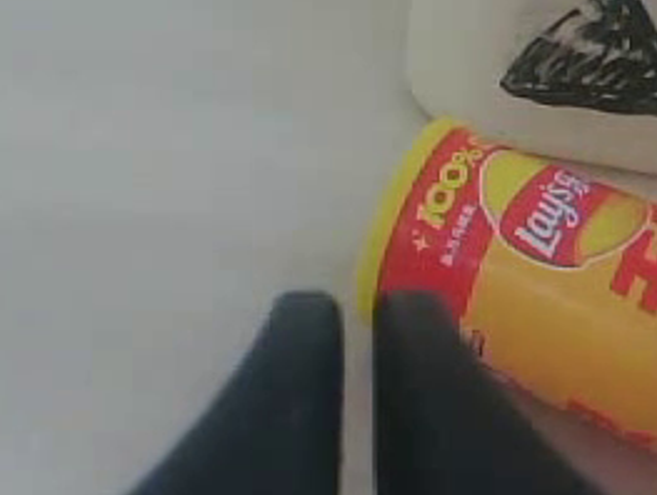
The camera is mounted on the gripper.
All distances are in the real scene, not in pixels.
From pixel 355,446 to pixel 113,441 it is 272 mm.
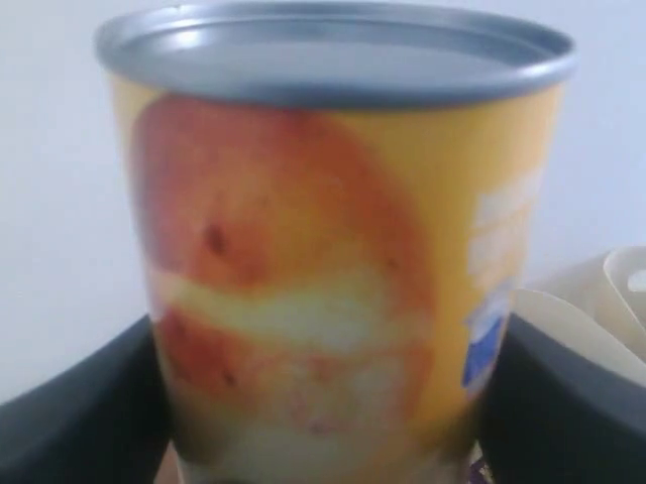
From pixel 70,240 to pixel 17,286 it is 49 mm.
